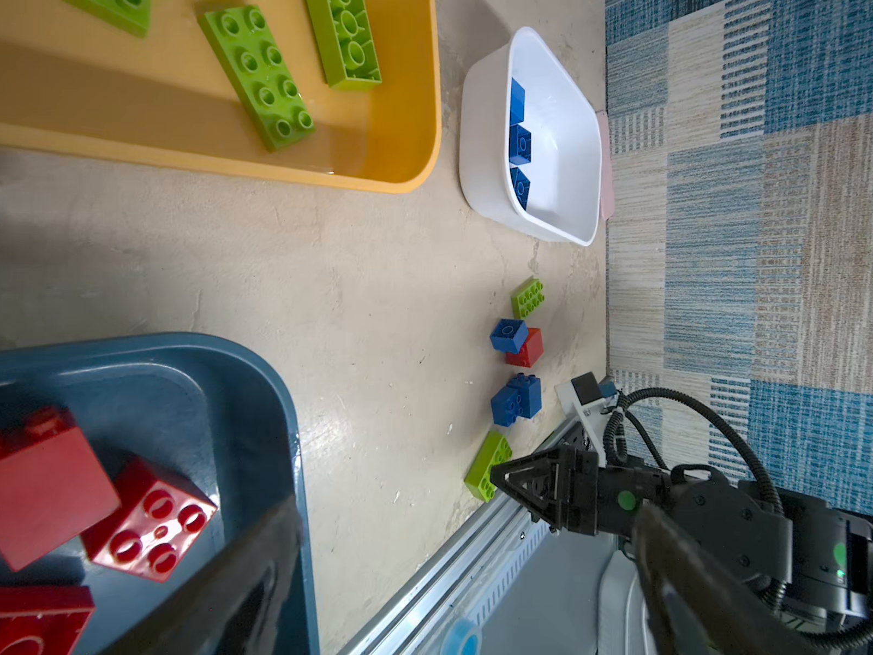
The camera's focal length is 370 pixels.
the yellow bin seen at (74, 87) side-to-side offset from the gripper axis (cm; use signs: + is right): -16.7
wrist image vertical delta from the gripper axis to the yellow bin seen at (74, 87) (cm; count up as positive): +10.0
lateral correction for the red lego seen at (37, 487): left
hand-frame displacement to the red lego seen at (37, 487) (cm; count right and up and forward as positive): [-15.7, -2.3, +3.0]
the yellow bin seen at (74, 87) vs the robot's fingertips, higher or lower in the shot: higher
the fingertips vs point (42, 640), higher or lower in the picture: higher
